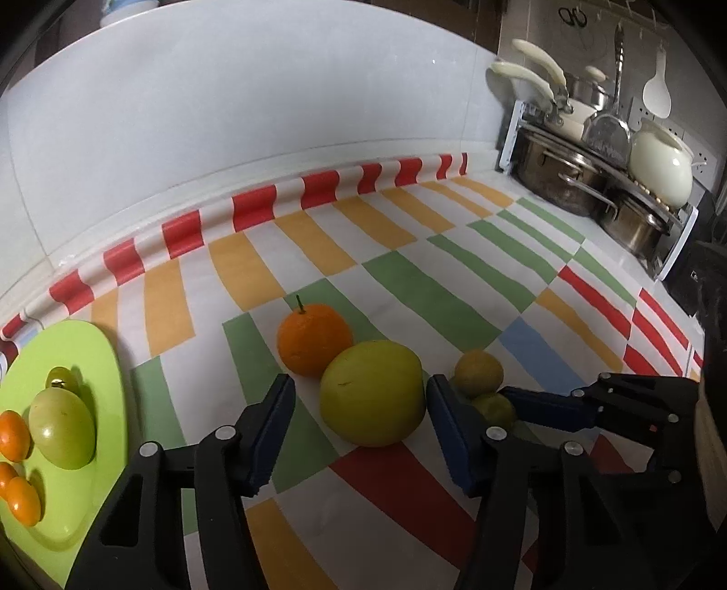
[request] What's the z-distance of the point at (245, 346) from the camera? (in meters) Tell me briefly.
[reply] About 0.162 m from the camera.
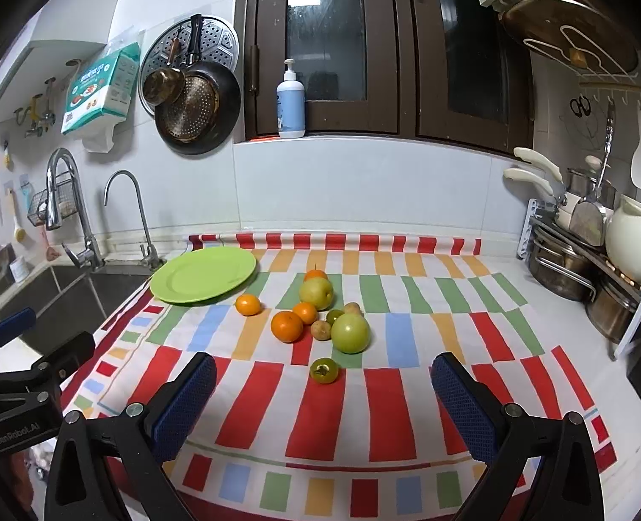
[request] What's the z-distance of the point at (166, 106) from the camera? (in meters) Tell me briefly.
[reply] About 0.430 m from the camera.
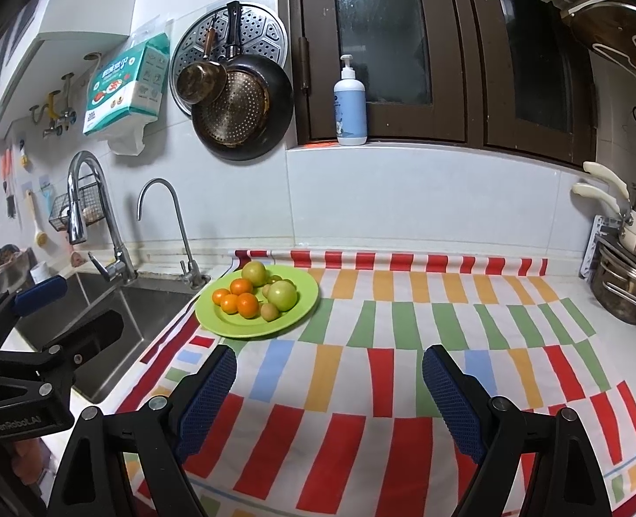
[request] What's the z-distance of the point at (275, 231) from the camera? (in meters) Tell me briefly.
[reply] About 0.581 m from the camera.
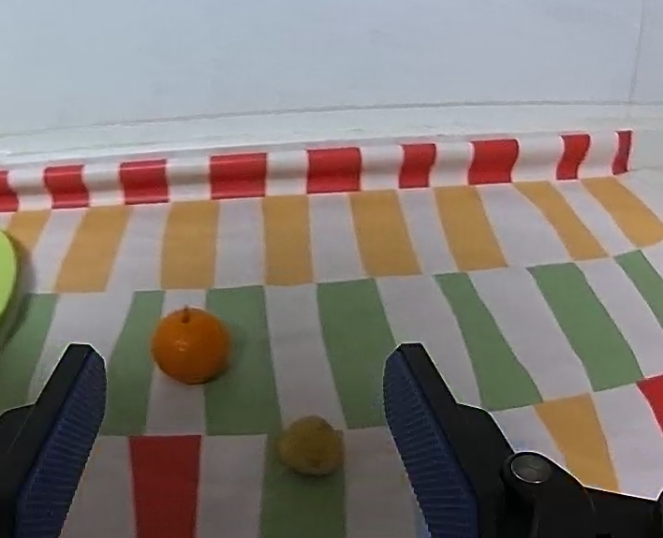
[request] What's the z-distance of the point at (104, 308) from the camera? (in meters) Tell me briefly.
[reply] About 0.342 m from the camera.
